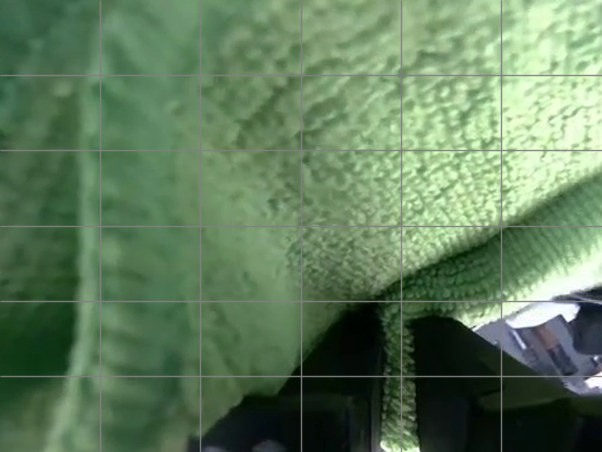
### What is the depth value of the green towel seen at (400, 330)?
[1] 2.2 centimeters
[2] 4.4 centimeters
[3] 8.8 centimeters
[3] 8.8 centimeters

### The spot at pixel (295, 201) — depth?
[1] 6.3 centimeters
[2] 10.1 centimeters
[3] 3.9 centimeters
[1] 6.3 centimeters

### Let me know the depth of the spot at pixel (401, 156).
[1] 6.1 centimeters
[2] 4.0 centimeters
[1] 6.1 centimeters

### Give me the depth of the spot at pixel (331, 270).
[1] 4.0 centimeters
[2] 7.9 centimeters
[2] 7.9 centimeters

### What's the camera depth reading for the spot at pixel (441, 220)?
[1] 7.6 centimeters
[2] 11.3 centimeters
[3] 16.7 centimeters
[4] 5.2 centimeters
[1] 7.6 centimeters

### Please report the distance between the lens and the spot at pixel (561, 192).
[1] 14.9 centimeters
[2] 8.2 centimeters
[2] 8.2 centimeters

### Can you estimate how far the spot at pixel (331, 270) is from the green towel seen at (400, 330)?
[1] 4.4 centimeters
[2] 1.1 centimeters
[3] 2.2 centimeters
[3] 2.2 centimeters

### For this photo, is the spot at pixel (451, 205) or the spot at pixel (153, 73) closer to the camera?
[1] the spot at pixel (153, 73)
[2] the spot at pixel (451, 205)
[1] the spot at pixel (153, 73)

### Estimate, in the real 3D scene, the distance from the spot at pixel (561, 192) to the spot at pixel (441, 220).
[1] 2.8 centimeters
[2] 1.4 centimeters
[1] 2.8 centimeters

